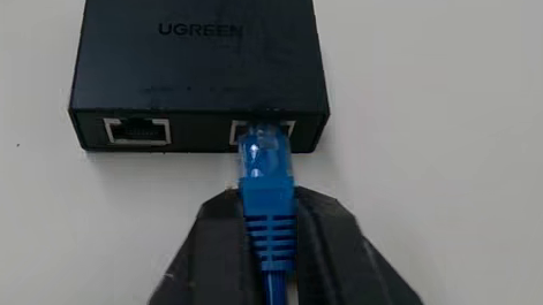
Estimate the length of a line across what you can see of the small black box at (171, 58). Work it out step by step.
Physical span ≈ 5.8 cm
Edges: (76, 57), (322, 60)
Span in pixels = √((322 - 76)² + (60 - 57)²) = 246 px
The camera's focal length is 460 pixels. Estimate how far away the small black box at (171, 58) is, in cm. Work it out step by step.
Depth = focal length × physical span / span in pixels = 460 × 5.8 / 246 = 10.8 cm
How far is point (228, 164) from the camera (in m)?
0.114
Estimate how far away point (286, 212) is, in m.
0.091
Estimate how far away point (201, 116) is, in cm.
10.1
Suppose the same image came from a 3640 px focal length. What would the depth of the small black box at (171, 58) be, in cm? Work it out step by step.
Depth = focal length × physical span / span in pixels = 3640 × 5.8 / 246 = 85.8 cm
